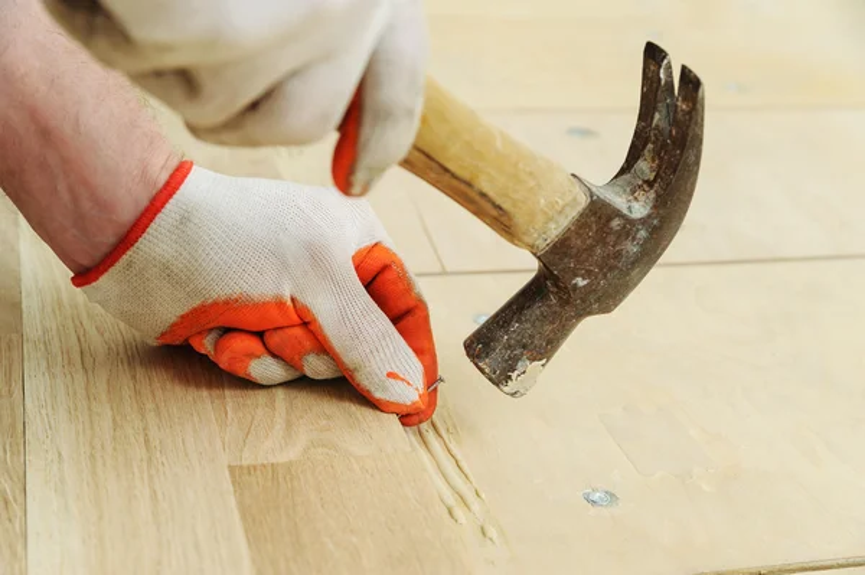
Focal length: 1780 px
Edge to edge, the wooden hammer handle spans 0.032 m.
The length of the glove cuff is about 0.071 m.
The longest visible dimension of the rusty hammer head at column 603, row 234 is 0.147 m.
